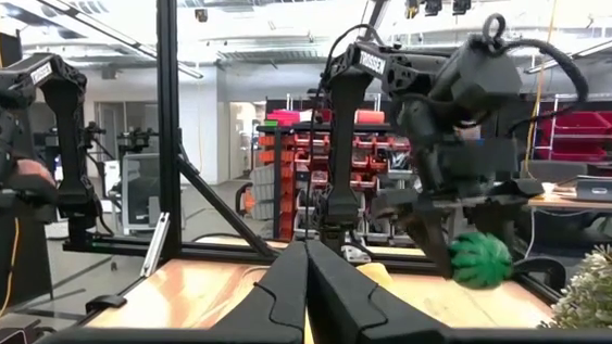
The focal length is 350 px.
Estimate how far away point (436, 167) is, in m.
0.379
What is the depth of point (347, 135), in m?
0.693
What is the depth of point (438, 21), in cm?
404.0
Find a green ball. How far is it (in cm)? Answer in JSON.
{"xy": [481, 256], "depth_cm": 35.4}
